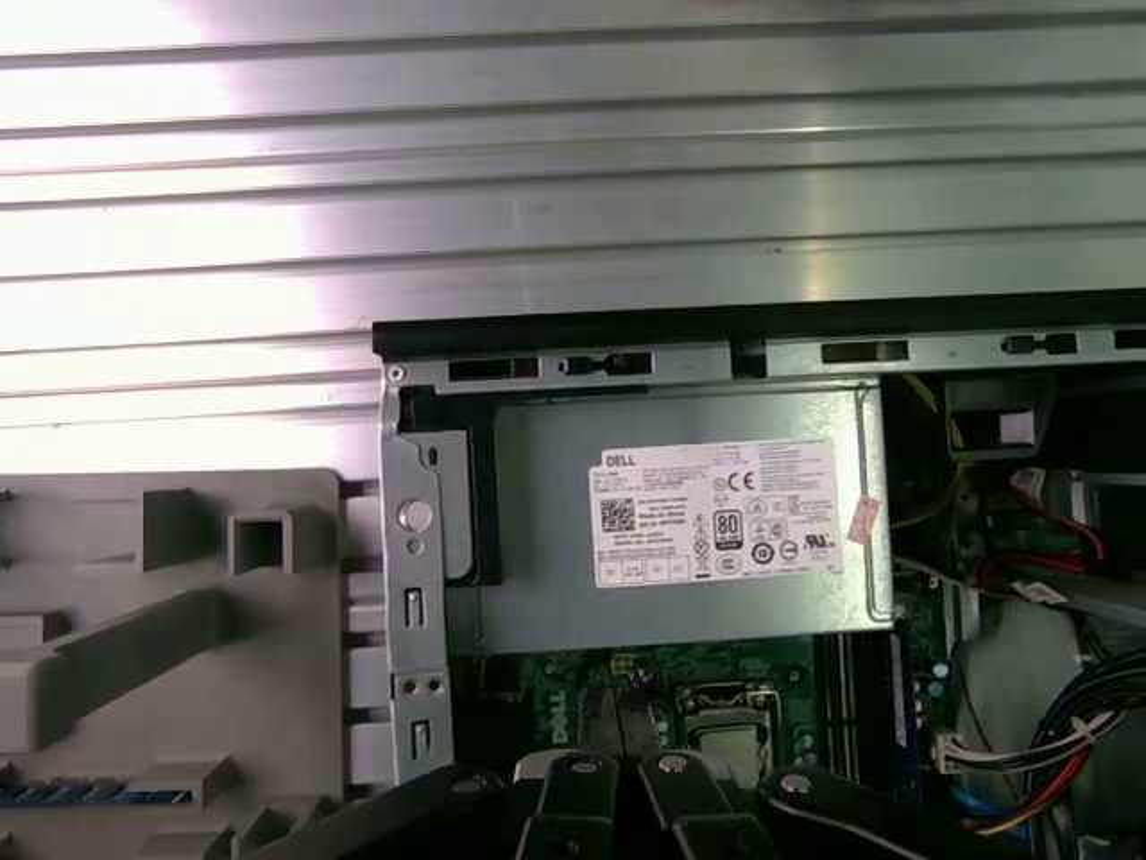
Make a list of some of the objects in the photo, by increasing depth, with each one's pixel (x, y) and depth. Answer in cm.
green motherboard: [713, 692], 35.7 cm
green motherboard: [921, 606], 36.1 cm

